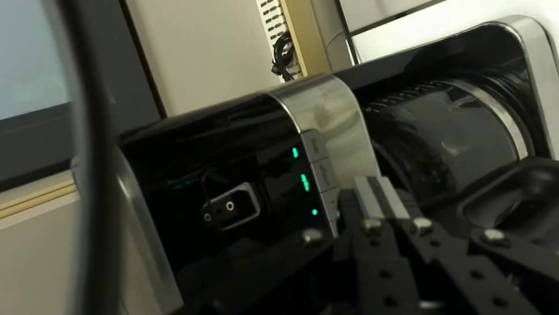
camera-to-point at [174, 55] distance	24 inches.
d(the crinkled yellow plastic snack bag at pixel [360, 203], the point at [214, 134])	Not in view.
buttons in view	Yes.
